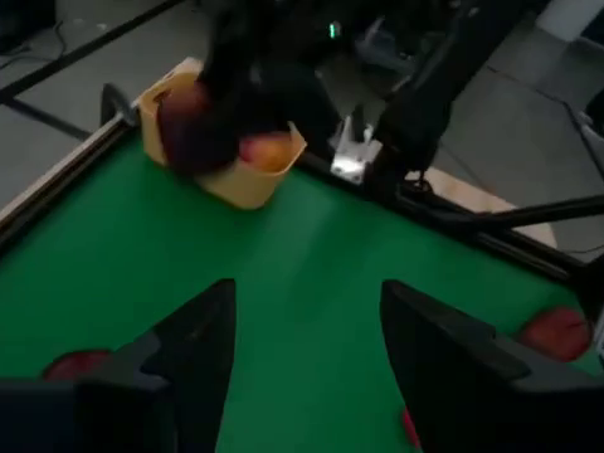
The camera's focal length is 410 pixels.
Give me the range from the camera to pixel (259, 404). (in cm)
about 37.5 centimeters
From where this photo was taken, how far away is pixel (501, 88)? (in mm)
about 3902 millimeters
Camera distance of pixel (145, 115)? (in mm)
about 485 millimeters
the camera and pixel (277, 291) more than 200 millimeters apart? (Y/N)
Y
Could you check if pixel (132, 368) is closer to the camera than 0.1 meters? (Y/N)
Y
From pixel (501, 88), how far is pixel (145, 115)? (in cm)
about 414.1 centimeters
